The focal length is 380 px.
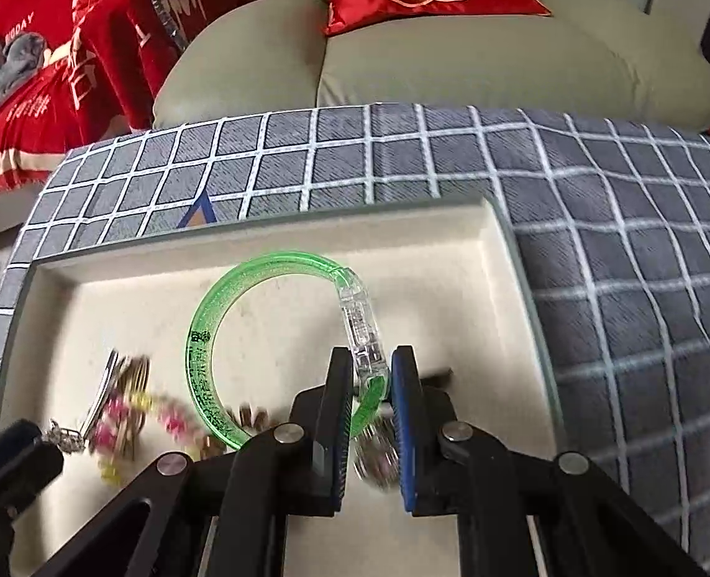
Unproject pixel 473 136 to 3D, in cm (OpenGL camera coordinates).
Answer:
(8.0, 10.3, -23.7)

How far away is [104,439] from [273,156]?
8.24 inches

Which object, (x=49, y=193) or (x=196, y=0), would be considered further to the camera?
(x=196, y=0)

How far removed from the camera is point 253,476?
0.067 meters

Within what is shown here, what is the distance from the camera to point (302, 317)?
0.186m

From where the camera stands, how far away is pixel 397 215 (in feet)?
0.586

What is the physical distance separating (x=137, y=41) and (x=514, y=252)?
737mm

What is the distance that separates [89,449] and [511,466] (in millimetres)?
208

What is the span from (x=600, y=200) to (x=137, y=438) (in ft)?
0.977

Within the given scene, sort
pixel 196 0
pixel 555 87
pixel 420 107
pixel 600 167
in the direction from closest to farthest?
pixel 600 167 < pixel 420 107 < pixel 555 87 < pixel 196 0

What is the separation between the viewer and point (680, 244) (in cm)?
17.9

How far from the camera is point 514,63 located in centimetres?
42.9

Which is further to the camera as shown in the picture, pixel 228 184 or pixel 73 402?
pixel 228 184

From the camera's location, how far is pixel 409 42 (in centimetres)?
48.3

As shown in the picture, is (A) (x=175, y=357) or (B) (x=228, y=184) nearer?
(A) (x=175, y=357)

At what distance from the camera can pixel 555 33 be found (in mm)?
457

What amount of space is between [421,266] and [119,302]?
18.0 centimetres

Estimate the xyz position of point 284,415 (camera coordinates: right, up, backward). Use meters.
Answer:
(-0.032, -0.057, -0.164)

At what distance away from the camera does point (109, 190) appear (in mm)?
263

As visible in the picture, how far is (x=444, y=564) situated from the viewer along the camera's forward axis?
12.5cm

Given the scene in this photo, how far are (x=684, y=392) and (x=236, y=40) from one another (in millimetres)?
663

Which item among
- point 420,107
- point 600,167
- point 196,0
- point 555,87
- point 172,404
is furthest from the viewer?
point 196,0

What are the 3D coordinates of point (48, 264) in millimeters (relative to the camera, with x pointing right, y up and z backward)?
(-205, 12, -194)
